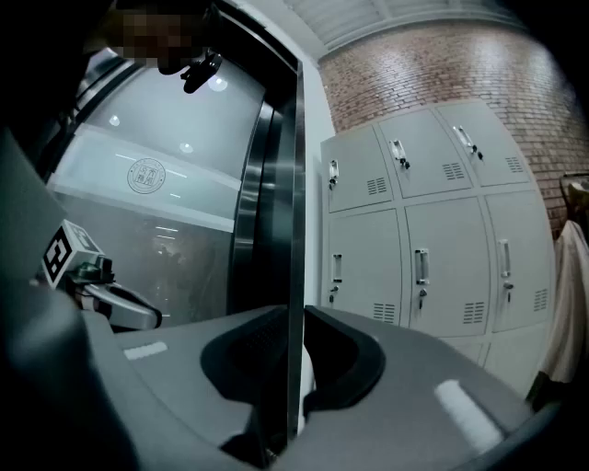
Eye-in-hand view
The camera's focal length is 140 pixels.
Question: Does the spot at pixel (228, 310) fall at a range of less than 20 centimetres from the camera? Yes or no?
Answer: No

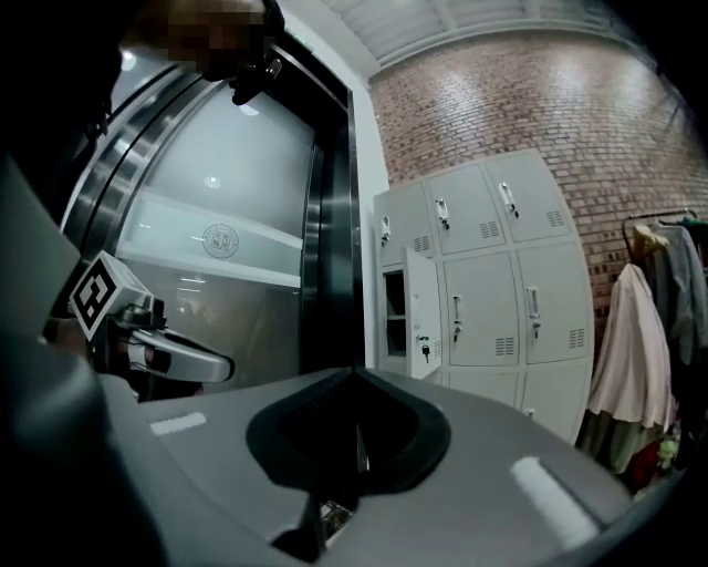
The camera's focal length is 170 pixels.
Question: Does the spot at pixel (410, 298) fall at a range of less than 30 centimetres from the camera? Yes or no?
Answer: No

